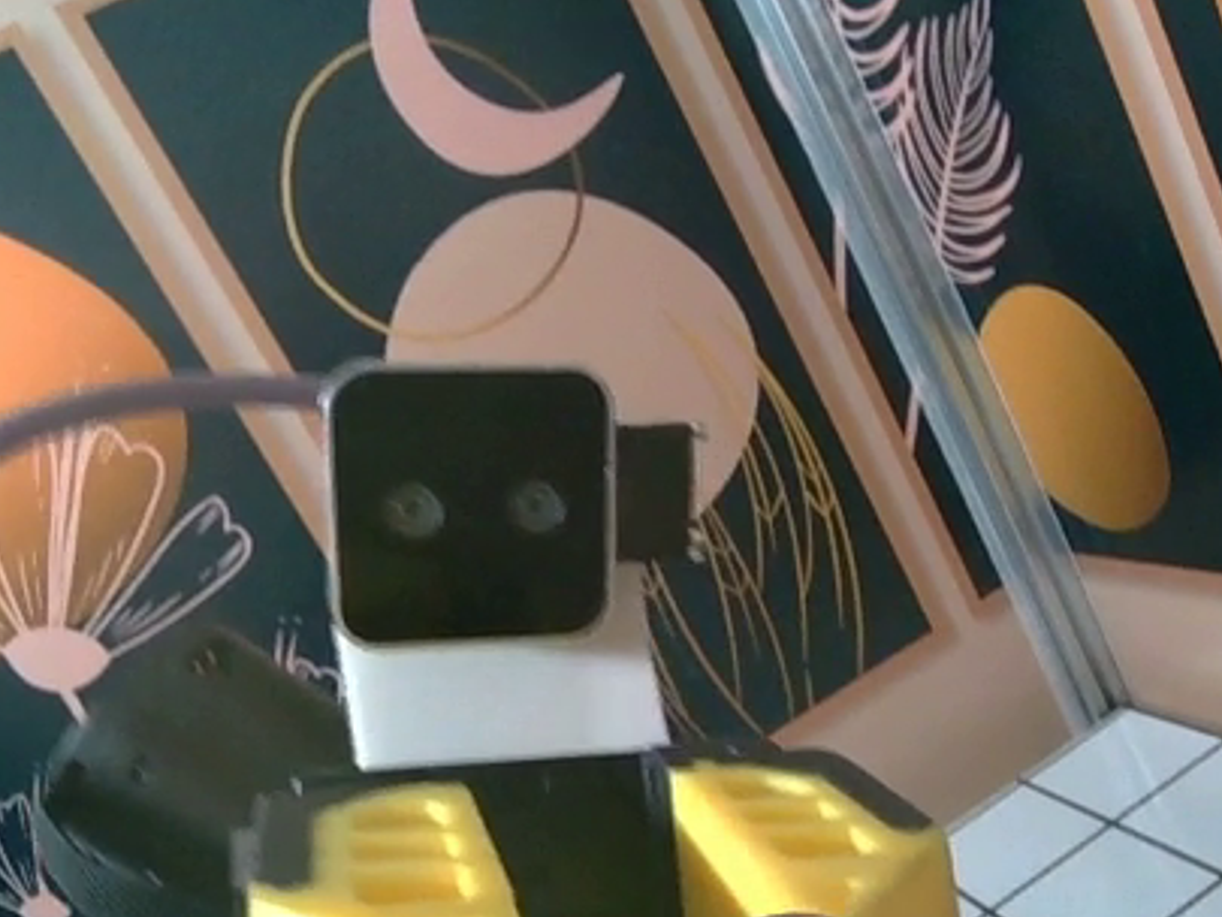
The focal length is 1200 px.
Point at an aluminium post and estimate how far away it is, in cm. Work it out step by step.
Position in the image: (897, 269)
Edge pixels: (876, 308), (950, 273)
Apparent size = √((950 - 876)² + (308 - 273)²) = 82 px
Actual size ≈ 5.5 cm
Depth = focal length × actual size / apparent size = 1200 × 5.5 / 82 = 80.5 cm
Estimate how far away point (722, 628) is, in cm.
84.7
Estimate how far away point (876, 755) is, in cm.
89.3
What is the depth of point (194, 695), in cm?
24.5
